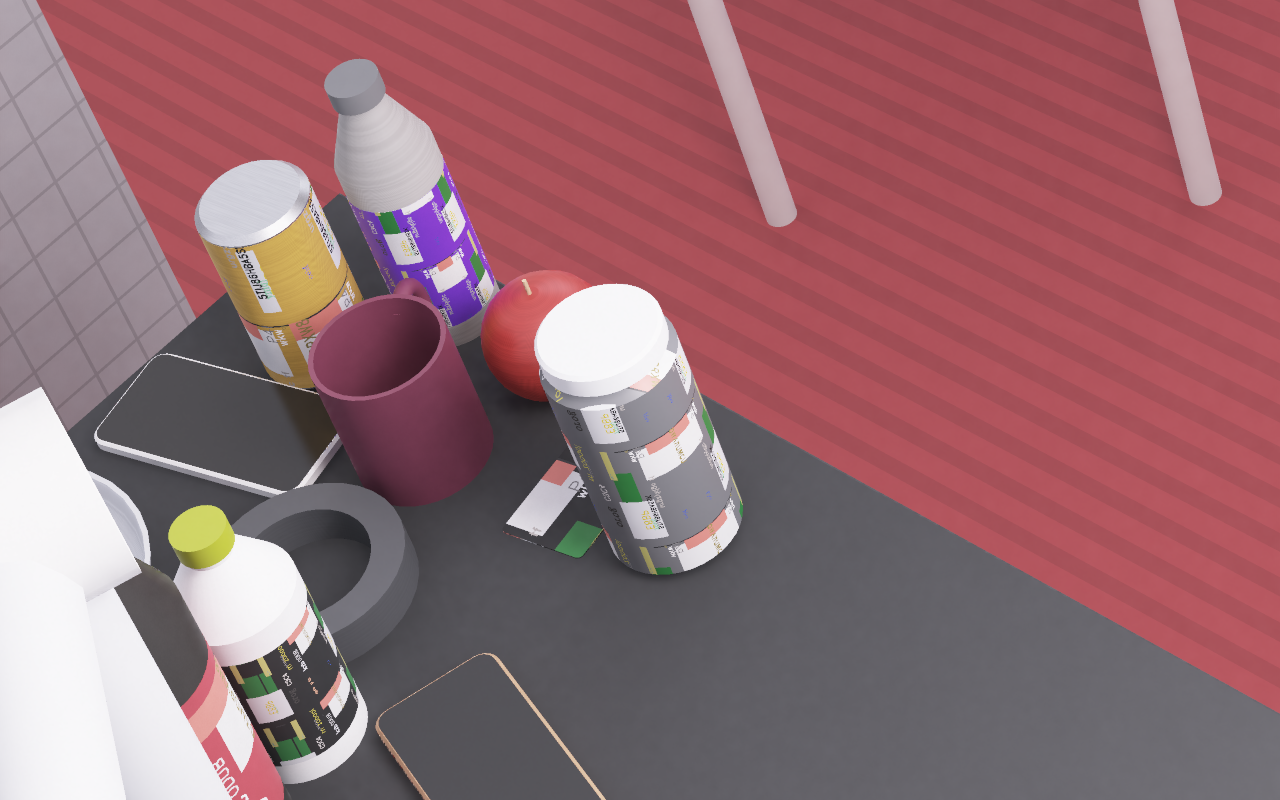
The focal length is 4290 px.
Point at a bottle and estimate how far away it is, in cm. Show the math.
Location: (407, 199)
Edge pixels: (358, 223), (452, 181)
Size in pixels = √((452 − 358)² + (223 − 181)²) = 103 px
True size ≈ 5.6 cm
Depth = focal length × true size / size in pixels = 4290 × 5.6 / 103 = 233.2 cm
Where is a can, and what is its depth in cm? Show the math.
Location: (276, 261)
Edge pixels: (235, 168), (316, 336)
Size in pixels = √((316 − 235)² + (336 − 168)²) = 187 px
True size ≈ 10.2 cm
Depth = focal length × true size / size in pixels = 4290 × 10.2 / 187 = 234.0 cm
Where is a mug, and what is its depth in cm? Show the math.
Location: (401, 397)
Edge pixels: (356, 304), (448, 496)
Size in pixels = √((448 − 356)² + (496 − 304)²) = 213 px
True size ≈ 11.4 cm
Depth = focal length × true size / size in pixels = 4290 × 11.4 / 213 = 229.6 cm
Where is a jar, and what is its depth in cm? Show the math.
Location: (638, 429)
Edge pixels: (573, 456), (703, 401)
Size in pixels = √((703 − 573)² + (456 − 401)²) = 141 px
True size ≈ 7.1 cm
Depth = focal length × true size / size in pixels = 4290 × 7.1 / 141 = 216.0 cm
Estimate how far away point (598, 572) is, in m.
2.229
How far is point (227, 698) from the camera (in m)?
2.070
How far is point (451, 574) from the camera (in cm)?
225.7
